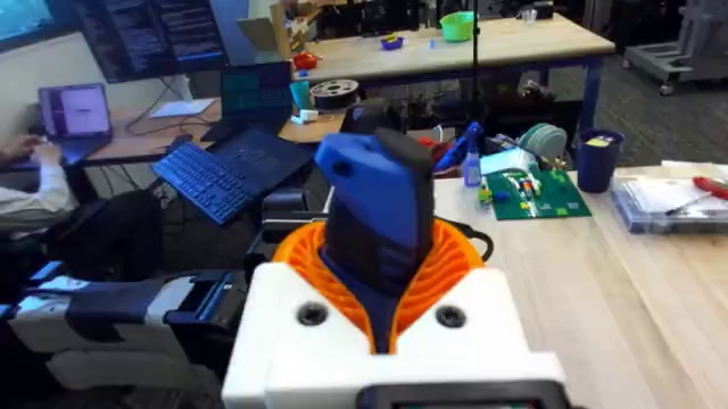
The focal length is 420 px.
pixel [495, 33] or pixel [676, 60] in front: Pixel [495, 33].
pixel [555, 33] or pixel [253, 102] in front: Pixel [253, 102].
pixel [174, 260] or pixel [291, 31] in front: Pixel [174, 260].
